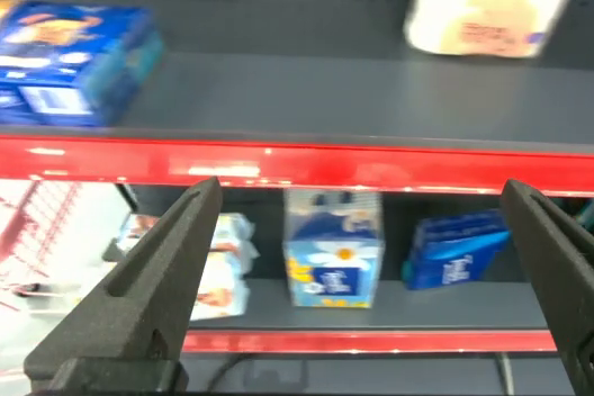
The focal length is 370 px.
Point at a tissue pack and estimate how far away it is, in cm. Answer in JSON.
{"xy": [459, 242], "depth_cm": 60.0}
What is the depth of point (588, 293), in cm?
8.5
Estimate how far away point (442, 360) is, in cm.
100.4
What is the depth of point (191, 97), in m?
0.366
